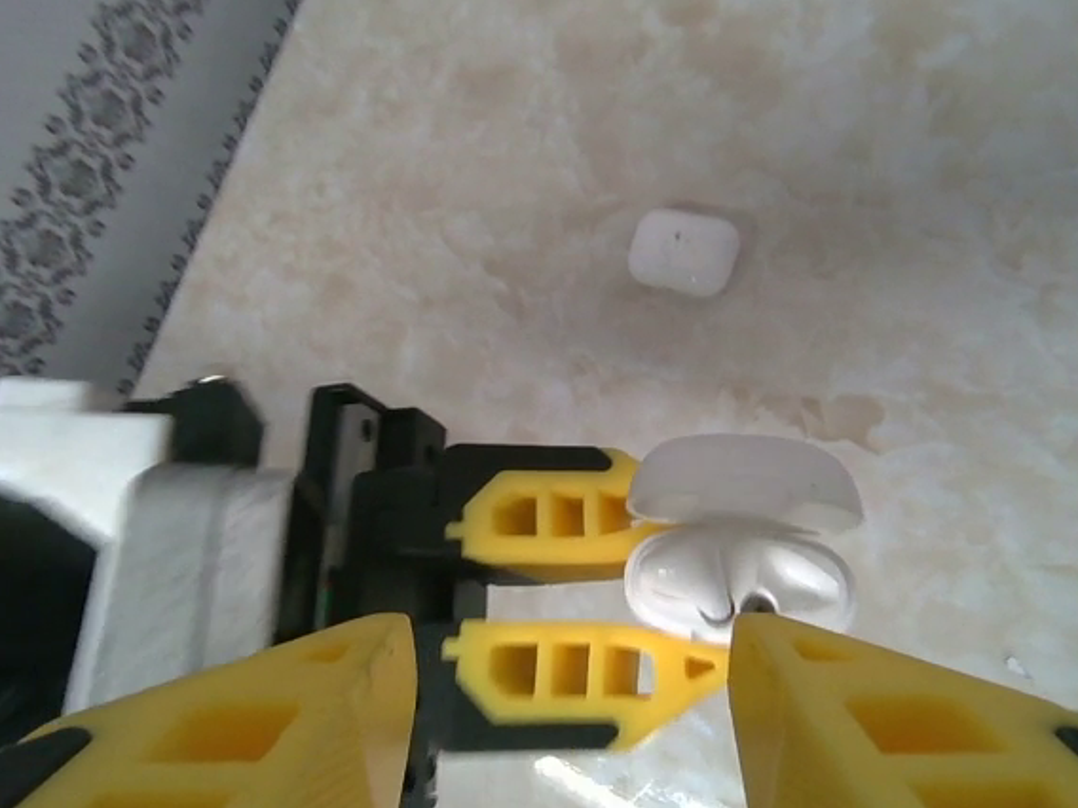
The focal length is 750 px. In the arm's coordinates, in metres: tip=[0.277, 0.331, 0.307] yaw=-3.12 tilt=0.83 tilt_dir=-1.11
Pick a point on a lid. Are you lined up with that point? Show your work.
Lid: pixel (780, 482)
Where the gripper would land if it went straight down: (698, 625)
Offset right in the image ≈ 0.019 m
Offset up in the image ≈ 0.026 m
Image right, in the arm's axes = (cos(yaw), sin(yaw)) = (cos(-3.12), sin(-3.12)) = (-1.000, -0.022)
Image up, in the arm's axes = (-sin(yaw), cos(yaw)) = (0.022, -1.000)
Move = offset right × image right + offset up × image up = 0.019 × (-1.000, -0.022) + 0.026 × (0.022, -1.000) = (-0.018, -0.026) m
New position = tip + move = (0.277, 0.331) + (-0.018, -0.026) = (0.259, 0.305) m
Length of the move = √((-0.018)² + (-0.026)²) = 0.032 m
Lined up (within 0.02 m)? 0.032 ≥ 0.02, so no
